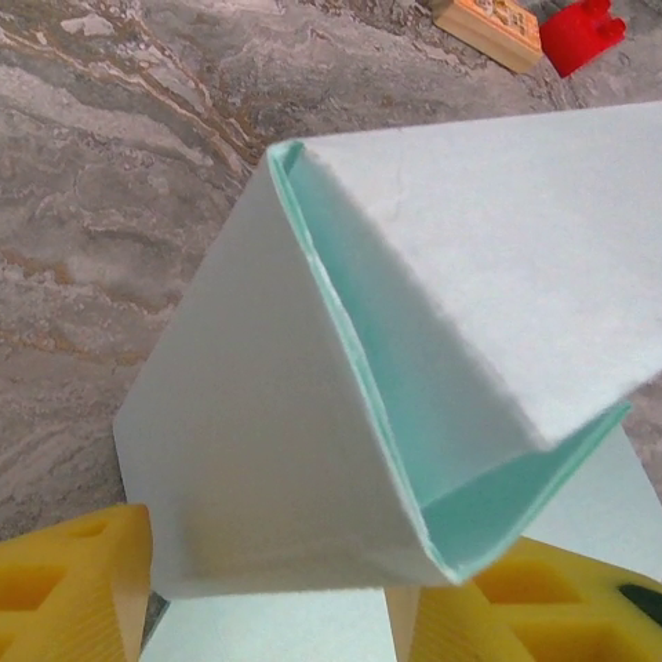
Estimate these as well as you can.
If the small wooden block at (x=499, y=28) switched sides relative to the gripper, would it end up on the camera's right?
No
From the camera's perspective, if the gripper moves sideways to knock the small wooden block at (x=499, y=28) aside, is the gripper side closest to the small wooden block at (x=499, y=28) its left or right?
Right
